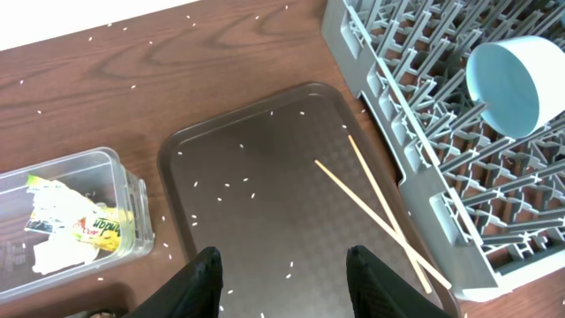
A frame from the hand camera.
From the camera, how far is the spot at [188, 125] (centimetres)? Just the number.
44.9
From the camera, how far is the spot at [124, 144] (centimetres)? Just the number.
43.7
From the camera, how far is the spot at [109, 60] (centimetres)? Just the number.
48.7
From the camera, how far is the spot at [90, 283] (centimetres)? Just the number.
37.1
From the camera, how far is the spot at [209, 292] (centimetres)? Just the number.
8.2
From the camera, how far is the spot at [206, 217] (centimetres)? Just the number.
39.9
